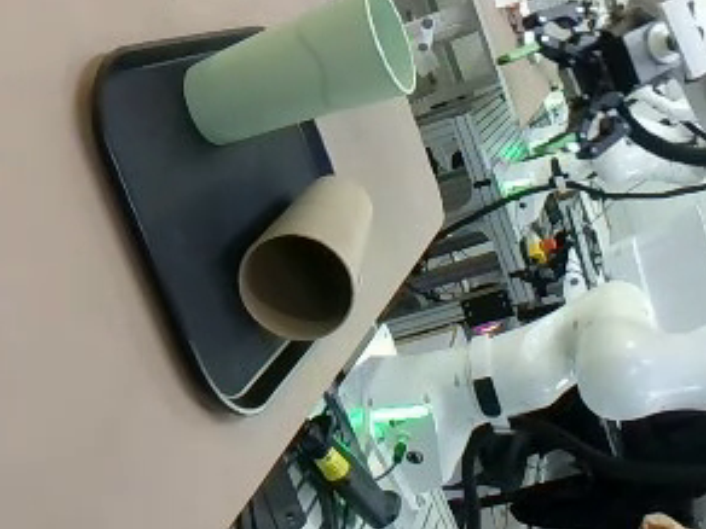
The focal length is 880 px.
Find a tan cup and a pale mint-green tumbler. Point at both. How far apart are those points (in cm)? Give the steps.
Tan cup: at (298, 274), depth ≈ 68.9 cm
Pale mint-green tumbler: at (342, 56), depth ≈ 58.3 cm
Difference in the image plane ≈ 15.9 cm
Depth difference = 68.9 − 58.3 = 10.6 cm
Distance = √(difference in the image plane² + depth difference²) = √(15.9² + 10.6²) = 19.1 cm
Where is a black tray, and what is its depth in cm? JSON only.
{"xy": [197, 199], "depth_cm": 61.1}
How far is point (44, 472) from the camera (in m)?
0.39
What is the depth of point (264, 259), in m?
0.66
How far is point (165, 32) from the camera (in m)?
0.63
